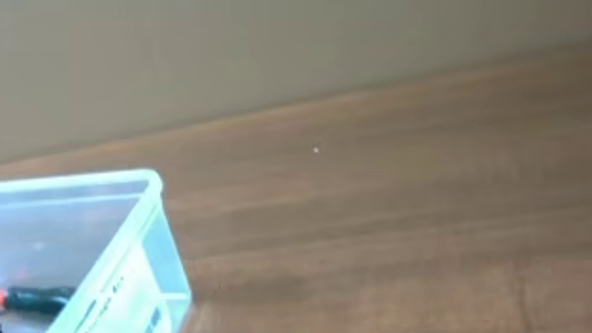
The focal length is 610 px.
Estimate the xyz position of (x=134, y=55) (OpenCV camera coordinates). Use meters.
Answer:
(-0.169, -0.118, 0.639)

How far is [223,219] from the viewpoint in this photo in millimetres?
507

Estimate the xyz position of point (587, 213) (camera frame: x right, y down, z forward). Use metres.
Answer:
(0.191, 0.030, 0.400)

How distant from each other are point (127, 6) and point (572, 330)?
1.607ft

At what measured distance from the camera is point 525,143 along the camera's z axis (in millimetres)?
483

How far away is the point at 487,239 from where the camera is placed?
405mm

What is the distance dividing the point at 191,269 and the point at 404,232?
158mm

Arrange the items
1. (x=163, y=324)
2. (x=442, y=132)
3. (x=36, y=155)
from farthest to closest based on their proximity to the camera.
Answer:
(x=36, y=155), (x=442, y=132), (x=163, y=324)

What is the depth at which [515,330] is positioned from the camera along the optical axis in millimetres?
340

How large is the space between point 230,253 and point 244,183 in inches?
3.68

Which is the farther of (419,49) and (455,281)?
(419,49)

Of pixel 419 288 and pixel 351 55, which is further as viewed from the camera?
pixel 351 55

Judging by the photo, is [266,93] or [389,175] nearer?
[389,175]

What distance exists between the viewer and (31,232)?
17.35 inches

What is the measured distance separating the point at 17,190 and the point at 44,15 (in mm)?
270

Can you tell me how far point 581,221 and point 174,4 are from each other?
420mm

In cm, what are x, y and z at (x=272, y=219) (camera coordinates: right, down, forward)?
(-1.8, 4.1, 48.9)

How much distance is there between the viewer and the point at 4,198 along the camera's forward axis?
428 millimetres

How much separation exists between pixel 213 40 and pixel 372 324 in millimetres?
361

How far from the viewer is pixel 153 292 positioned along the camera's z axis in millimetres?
371

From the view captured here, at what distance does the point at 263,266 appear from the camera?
17.44 inches

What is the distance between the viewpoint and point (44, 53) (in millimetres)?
644

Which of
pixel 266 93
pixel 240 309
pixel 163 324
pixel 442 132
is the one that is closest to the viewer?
pixel 163 324
